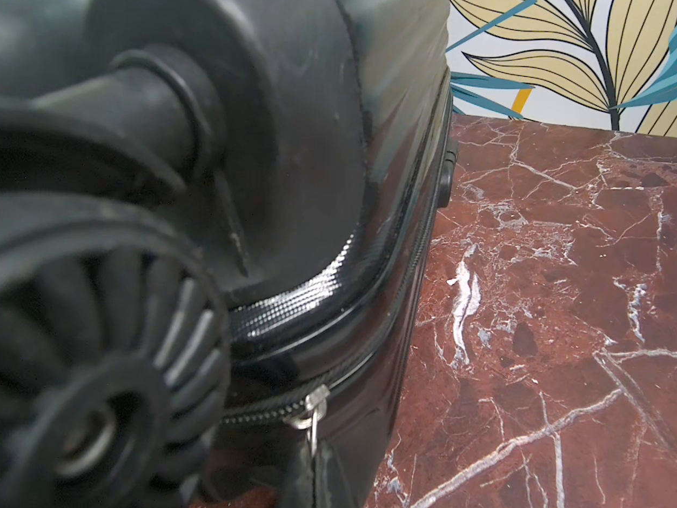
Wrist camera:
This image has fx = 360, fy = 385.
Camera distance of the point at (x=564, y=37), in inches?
20.1 in.
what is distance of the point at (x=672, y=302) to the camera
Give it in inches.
10.7 in.
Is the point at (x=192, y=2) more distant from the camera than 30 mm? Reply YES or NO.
YES.
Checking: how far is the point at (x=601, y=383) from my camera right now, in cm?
23.2 cm.
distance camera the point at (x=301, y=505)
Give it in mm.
72 mm.
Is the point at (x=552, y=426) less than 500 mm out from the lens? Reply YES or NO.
YES.
